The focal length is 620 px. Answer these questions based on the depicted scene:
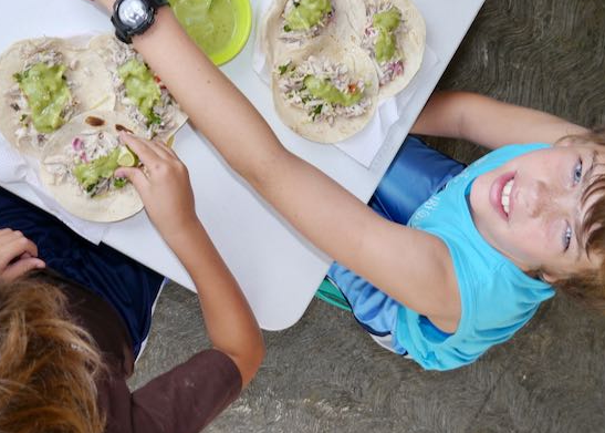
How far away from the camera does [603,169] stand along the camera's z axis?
1085mm

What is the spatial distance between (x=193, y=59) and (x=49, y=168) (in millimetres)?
317

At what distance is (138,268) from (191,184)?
31 centimetres

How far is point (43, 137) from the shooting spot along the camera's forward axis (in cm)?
108

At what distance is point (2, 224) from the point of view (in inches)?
50.5

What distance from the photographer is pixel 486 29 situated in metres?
2.03

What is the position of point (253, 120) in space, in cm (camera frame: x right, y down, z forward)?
(-8, -17, 107)

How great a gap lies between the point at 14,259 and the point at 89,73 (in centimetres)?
37

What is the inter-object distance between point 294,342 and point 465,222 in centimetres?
92

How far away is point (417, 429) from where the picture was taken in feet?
6.78

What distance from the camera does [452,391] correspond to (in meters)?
2.09

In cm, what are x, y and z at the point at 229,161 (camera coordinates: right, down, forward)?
(-13, -10, 109)

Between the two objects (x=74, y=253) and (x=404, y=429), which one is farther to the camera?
(x=404, y=429)

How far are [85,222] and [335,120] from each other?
50cm

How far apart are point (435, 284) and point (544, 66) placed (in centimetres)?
125

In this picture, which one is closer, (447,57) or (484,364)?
(447,57)

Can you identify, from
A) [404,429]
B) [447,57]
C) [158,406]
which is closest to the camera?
[158,406]

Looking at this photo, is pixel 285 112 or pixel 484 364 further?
pixel 484 364

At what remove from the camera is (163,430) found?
104 centimetres

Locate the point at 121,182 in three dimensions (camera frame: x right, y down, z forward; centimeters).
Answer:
(-32, -6, 110)

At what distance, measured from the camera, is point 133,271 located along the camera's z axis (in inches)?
52.8

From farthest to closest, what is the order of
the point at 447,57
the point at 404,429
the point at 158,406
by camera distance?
the point at 404,429, the point at 447,57, the point at 158,406

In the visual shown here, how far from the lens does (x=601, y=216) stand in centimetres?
105
